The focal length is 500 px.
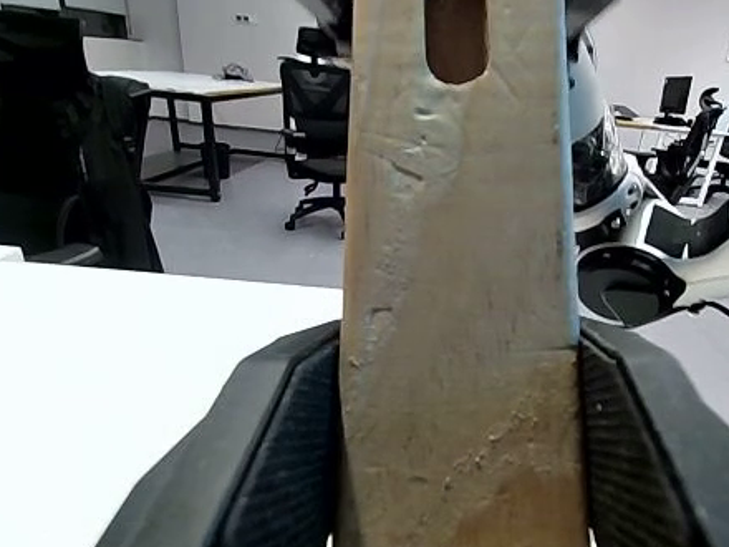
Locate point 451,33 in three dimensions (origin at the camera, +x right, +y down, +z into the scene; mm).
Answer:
(17, -47, 100)

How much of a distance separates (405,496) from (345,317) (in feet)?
0.098

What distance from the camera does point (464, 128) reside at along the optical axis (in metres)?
0.087

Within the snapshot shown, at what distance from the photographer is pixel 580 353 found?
76 millimetres

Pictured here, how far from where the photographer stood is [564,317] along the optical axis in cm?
7.7

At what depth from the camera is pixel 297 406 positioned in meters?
0.071

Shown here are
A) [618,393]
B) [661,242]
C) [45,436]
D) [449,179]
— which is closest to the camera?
[618,393]

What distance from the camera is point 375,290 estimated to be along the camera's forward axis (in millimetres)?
84

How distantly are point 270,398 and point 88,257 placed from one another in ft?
3.844

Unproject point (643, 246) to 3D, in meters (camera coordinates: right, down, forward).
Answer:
(0.185, -0.019, 0.312)

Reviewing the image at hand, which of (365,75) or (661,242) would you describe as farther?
(661,242)

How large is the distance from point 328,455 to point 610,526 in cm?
4.3

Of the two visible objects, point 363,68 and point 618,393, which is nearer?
point 618,393

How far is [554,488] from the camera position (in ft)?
0.240

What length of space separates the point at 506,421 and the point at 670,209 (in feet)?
1.042

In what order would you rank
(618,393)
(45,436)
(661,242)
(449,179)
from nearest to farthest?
(618,393)
(449,179)
(661,242)
(45,436)

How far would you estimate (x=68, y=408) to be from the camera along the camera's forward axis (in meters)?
0.465

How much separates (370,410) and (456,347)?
1.7 centimetres

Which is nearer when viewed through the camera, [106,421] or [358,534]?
[358,534]

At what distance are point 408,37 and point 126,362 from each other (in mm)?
514

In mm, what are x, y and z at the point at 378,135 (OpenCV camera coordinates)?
(3, -24, 89)

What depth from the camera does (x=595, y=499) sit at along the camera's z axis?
0.070m

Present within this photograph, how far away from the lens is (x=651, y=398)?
59mm
